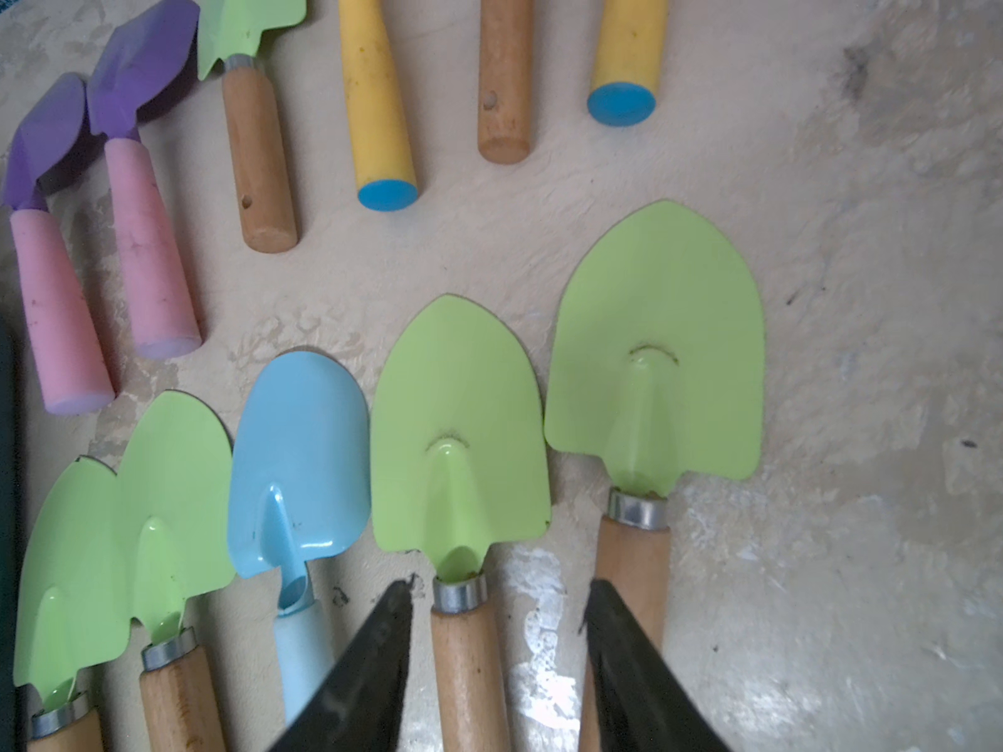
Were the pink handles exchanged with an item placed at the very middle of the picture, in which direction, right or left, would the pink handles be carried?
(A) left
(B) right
B
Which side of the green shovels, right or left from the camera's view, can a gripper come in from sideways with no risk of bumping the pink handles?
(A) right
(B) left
A
